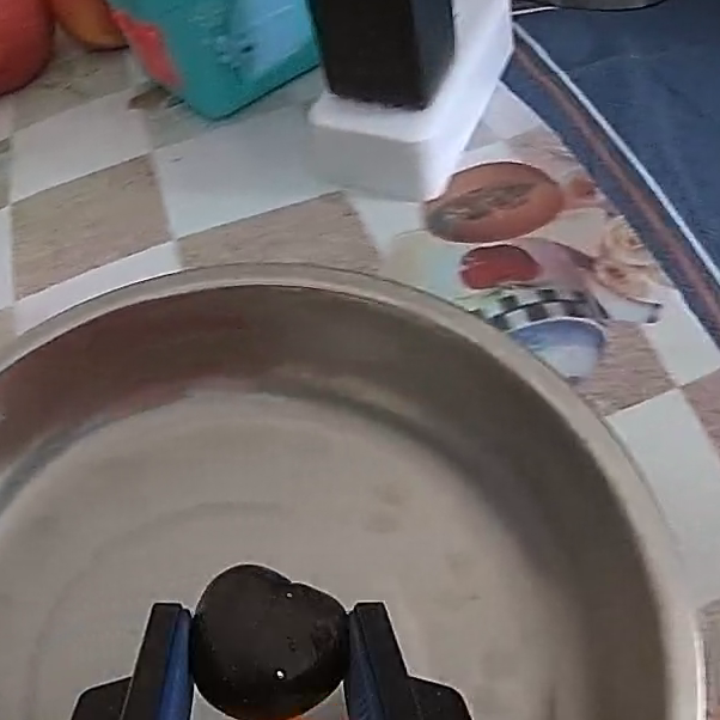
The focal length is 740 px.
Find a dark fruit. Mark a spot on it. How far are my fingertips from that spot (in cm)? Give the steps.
Where the fingertips would meet: at (265, 639), depth ≈ 12.9 cm
Dark fruit: at (269, 659), depth ≈ 11.0 cm
Ahead = object depth - fingertip depth = 11.0 - 12.9 = -1.9 cm
Right of the fingertips ≈ 0.1 cm
Down from the fingertips ≈ -0.2 cm
Distance = sqrt(ahead^2 + right^2 + down^2) = sqrt((-1.9)^2 + 0.1^2 + (-0.2)^2) = 1.9 cm
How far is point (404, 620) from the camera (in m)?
0.182
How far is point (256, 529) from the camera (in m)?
0.204
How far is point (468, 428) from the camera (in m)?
0.188
